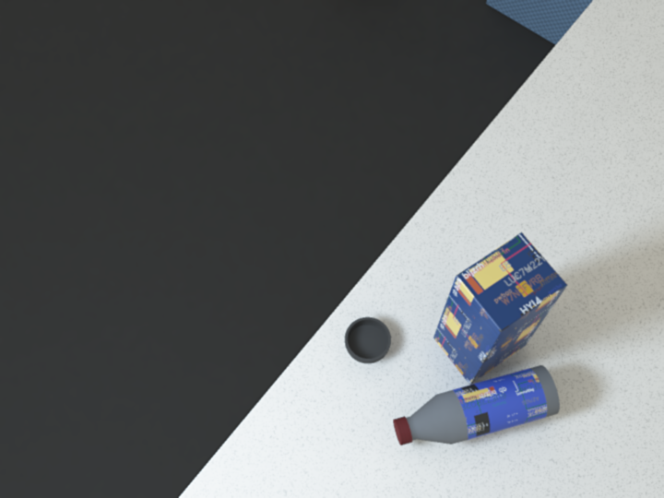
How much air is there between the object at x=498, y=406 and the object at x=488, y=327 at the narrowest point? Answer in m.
0.006 metres
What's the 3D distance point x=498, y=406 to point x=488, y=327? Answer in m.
0.131 metres
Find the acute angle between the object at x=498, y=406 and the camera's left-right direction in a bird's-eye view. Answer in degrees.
16 deg
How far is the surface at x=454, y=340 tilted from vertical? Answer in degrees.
0 deg
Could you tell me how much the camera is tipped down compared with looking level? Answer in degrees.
66 deg
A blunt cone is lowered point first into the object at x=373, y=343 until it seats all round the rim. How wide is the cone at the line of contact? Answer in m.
0.048 metres
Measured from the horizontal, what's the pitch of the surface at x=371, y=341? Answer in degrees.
0 deg
